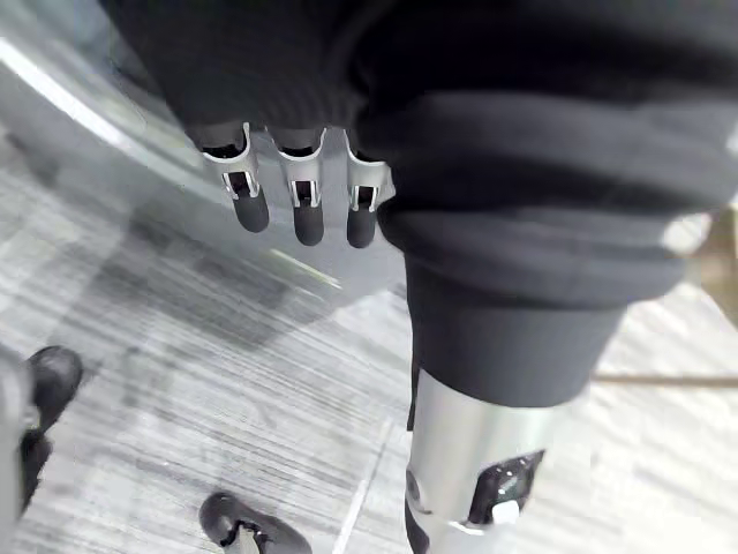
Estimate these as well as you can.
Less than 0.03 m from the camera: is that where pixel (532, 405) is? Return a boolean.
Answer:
false
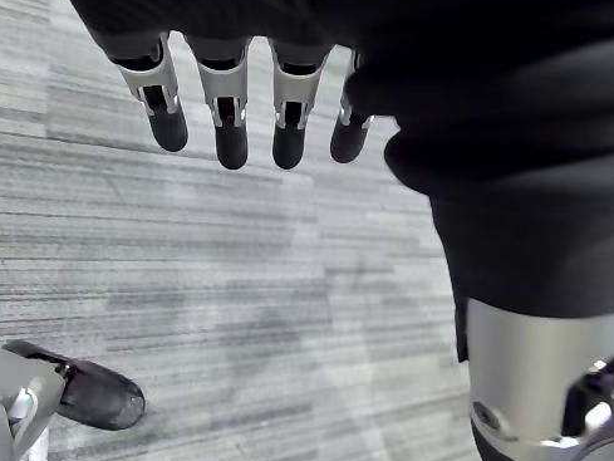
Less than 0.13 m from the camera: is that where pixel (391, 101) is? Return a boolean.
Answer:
true
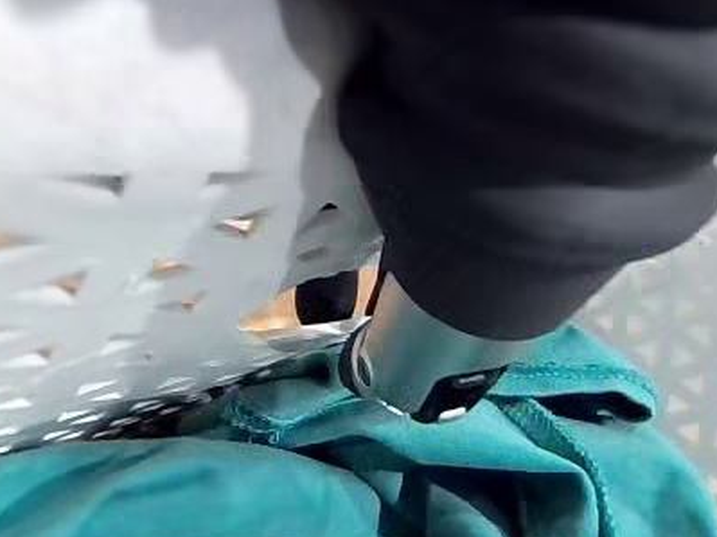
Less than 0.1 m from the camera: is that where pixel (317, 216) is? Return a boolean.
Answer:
true
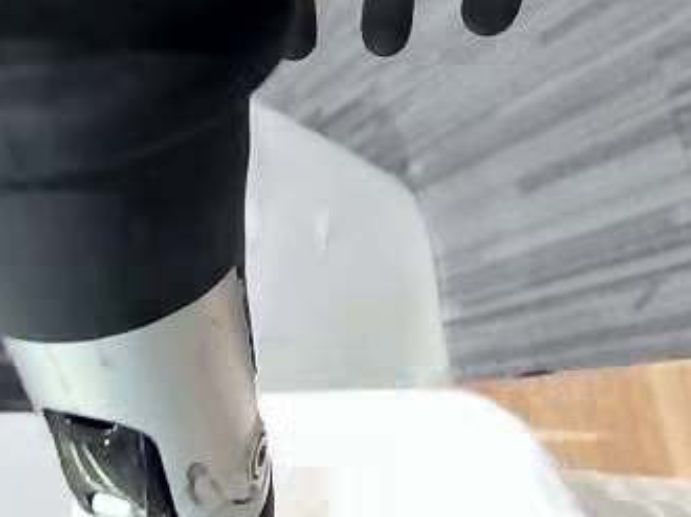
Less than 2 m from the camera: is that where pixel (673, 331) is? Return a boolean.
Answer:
true
